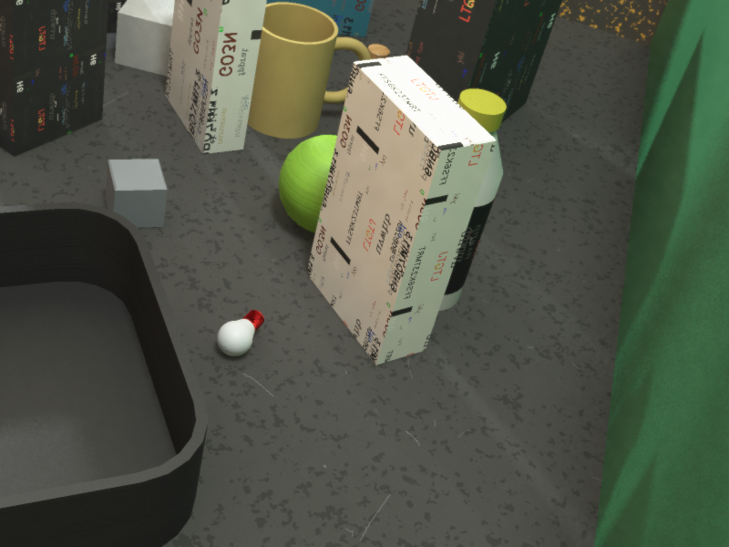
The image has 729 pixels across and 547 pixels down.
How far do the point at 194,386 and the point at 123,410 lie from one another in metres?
0.077

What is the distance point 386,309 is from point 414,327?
0.030 meters

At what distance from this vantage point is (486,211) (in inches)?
27.02

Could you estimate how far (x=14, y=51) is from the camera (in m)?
0.711

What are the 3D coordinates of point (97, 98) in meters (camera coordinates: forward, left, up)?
(0.807, 0.207, 0.135)

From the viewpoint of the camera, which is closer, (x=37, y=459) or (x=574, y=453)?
(x=37, y=459)

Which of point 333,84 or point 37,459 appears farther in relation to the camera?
point 333,84

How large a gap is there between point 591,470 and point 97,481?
310 millimetres

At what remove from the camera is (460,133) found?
1.927 ft

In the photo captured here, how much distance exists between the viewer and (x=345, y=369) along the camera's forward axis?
0.670m

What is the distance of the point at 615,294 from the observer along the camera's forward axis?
0.789 m

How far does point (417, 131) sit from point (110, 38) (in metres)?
0.423

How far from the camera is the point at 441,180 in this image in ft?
1.928

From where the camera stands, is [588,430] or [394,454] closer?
[394,454]

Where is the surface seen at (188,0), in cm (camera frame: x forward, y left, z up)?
(79.0, 13.4, 20.7)

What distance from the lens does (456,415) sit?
2.162ft

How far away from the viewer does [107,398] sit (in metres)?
0.607
